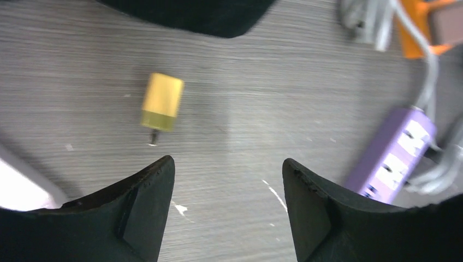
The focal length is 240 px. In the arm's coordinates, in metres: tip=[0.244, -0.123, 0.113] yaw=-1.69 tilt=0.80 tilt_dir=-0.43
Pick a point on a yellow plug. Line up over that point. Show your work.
Yellow plug: pixel (161, 103)
Going straight down, the gripper lands at: (199, 139)
Gap right in the picture ≈ -0.038 m
Gap up in the picture ≈ 0.036 m
Picture right, in the arm's axes = (cos(yaw), sin(yaw)) = (cos(-1.69), sin(-1.69)) = (-0.119, -0.993)
Picture up, in the arm's axes = (-sin(yaw), cos(yaw)) = (0.993, -0.119)
Move = gap right * picture right + gap up * picture up = -0.038 * (-0.119, -0.993) + 0.036 * (0.993, -0.119) = (0.040, 0.033) m
New position = tip + move = (0.244, -0.123) + (0.040, 0.033) = (0.284, -0.090) m
Distance to move = sqrt(0.040^2 + 0.033^2) = 0.052 m
Lined up before the move (within 0.02 m)? 0.052 >= 0.02, so no
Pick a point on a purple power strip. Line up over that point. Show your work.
Purple power strip: pixel (397, 147)
Going straight down, the gripper lands at: (199, 139)
Gap right in the picture ≈ 0.234 m
Gap up in the picture ≈ -0.015 m
Picture right, in the arm's axes = (cos(yaw), sin(yaw)) = (cos(-1.69), sin(-1.69)) = (-0.119, -0.993)
Picture up, in the arm's axes = (-sin(yaw), cos(yaw)) = (0.993, -0.119)
Move = gap right * picture right + gap up * picture up = 0.234 * (-0.119, -0.993) + (-0.015) * (0.993, -0.119) = (-0.043, -0.231) m
New position = tip + move = (0.244, -0.123) + (-0.043, -0.231) = (0.201, -0.354) m
Distance to move = sqrt((-0.043)^2 + (-0.231)^2) = 0.235 m
Lined up before the move (within 0.02 m)? 0.235 >= 0.02, so no
